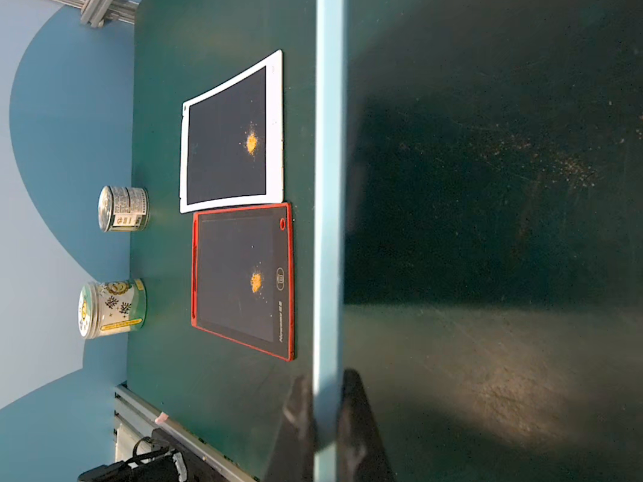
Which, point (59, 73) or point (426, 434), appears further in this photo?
point (59, 73)

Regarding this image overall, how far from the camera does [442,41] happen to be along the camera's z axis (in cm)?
28.2

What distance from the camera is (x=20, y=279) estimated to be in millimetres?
721

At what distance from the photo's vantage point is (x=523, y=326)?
0.252m

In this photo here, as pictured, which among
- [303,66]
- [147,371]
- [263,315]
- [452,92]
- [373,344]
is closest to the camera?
[452,92]

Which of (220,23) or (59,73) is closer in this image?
(220,23)

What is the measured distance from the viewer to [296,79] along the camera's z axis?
1.331ft

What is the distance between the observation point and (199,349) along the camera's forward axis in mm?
563

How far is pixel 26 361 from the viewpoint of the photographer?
736mm

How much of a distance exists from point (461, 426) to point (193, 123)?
1.615 ft

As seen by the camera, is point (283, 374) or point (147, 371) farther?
point (147, 371)

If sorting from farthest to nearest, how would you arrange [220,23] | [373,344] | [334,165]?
[220,23] > [373,344] > [334,165]

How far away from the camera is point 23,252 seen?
2.369 feet

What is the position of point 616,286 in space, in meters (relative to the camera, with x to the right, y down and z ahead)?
(0.152, 0.021, 0.216)

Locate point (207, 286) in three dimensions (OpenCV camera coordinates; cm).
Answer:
(-15.0, 5.2, 54.3)

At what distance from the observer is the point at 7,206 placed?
0.702 meters

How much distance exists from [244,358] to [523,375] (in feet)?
1.019

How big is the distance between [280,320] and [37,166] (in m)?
0.602

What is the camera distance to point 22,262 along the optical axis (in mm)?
721

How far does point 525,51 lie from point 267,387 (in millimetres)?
372

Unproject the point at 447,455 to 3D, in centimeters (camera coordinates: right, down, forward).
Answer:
(8.4, 13.0, 29.3)

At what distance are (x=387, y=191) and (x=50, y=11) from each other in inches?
31.33

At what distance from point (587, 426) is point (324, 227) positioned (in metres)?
0.221
